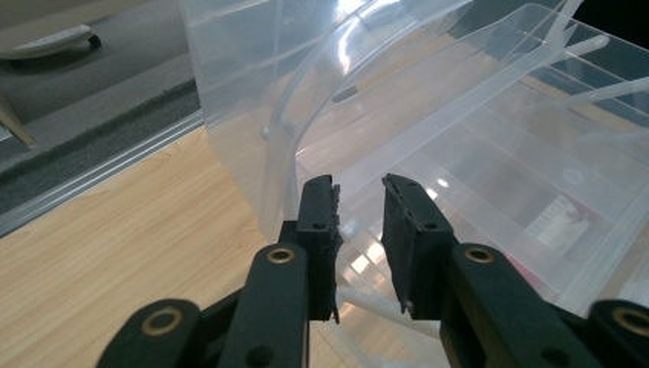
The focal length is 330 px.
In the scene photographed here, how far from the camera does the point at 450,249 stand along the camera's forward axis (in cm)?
7.7

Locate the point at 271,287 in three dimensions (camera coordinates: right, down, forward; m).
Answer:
(-0.010, 0.019, 0.062)

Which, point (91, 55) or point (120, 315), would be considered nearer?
point (120, 315)

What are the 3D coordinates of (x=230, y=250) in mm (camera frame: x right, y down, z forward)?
(-100, 70, 351)

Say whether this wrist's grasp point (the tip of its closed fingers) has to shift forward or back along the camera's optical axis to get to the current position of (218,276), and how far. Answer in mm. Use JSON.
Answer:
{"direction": "forward", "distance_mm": 220}

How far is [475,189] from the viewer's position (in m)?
0.382

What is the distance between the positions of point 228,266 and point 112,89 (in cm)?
146.1

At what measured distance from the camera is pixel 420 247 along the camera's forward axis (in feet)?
0.252

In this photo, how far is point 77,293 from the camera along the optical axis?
32.2 centimetres

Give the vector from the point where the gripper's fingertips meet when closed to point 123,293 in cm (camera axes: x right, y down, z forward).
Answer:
(-20.6, 9.9, 20.8)

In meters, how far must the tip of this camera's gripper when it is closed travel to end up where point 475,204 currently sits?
0.301

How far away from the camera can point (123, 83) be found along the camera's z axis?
1.467 meters

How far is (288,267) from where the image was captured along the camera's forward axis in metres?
0.068

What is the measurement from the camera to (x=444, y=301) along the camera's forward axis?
0.249 ft

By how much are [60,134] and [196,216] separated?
1283 millimetres

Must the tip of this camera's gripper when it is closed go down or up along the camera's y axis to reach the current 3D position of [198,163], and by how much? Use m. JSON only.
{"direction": "up", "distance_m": 0.034}

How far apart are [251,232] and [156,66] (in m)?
1.502

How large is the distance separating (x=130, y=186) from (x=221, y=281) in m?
0.175

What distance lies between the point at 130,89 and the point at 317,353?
1528 millimetres

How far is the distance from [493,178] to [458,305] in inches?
14.45

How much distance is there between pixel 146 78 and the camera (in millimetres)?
1485

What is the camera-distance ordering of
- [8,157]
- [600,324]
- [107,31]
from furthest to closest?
1. [107,31]
2. [8,157]
3. [600,324]

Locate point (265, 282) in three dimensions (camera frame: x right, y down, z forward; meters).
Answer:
(-0.011, 0.019, 0.064)

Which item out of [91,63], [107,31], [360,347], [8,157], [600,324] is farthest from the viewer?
[107,31]

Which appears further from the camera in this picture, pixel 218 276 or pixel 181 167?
pixel 181 167

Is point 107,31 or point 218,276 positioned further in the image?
point 107,31

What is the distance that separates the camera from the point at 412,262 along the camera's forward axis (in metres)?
0.079
